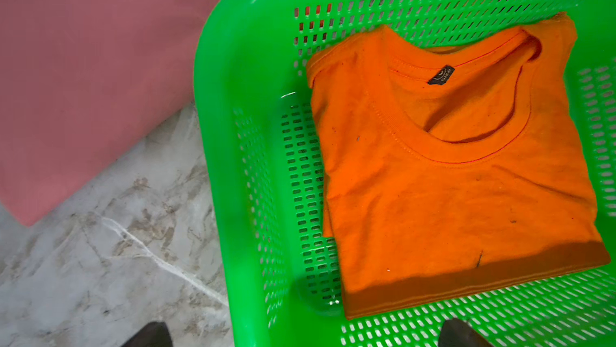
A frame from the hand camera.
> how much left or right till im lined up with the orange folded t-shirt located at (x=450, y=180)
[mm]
121 to the right
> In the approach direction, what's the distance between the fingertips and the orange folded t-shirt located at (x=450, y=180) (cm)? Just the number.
14
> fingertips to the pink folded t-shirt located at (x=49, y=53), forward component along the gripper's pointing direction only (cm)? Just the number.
19
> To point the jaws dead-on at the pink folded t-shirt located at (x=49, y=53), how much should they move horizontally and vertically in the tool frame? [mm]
220 to the left / 72 up
